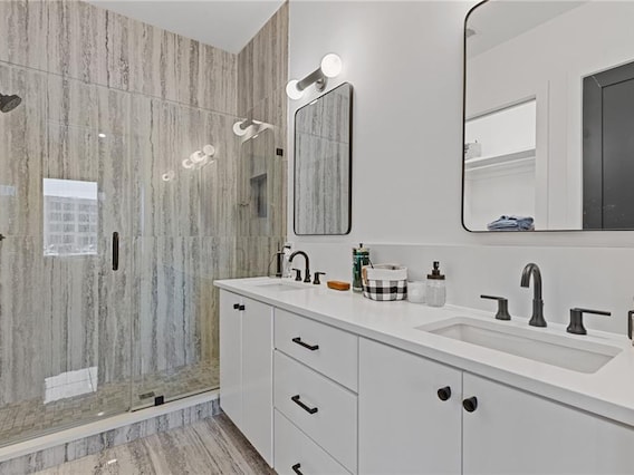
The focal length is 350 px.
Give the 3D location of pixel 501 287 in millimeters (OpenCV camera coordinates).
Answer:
(616, 166, 1175)

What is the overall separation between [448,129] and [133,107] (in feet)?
6.52

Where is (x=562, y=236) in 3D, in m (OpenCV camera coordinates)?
(0.74, 0.00, 1.06)

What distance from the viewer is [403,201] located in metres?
1.55

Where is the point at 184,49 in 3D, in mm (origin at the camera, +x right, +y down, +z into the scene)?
(-1071, -1520, 2810)

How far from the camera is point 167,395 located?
84.5 inches

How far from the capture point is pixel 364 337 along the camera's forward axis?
3.35ft

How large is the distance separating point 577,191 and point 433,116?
608 millimetres

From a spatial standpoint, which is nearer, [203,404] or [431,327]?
[431,327]

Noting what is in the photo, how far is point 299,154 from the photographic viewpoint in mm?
2266

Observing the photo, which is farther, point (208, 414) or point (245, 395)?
point (208, 414)

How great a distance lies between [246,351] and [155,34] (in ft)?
8.22

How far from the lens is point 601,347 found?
2.85 ft

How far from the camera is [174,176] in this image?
2442 mm

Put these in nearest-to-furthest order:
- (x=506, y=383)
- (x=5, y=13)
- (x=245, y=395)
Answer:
(x=506, y=383) < (x=245, y=395) < (x=5, y=13)

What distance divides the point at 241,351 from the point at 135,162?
1.45 metres

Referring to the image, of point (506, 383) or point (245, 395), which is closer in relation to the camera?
point (506, 383)

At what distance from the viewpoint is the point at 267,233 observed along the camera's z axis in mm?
2527

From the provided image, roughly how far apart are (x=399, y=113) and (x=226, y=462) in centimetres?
186

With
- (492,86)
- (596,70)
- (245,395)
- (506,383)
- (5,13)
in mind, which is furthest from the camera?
(5,13)

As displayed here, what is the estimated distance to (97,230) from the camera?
7.21 ft

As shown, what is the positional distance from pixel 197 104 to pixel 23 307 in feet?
6.17

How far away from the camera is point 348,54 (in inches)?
74.4
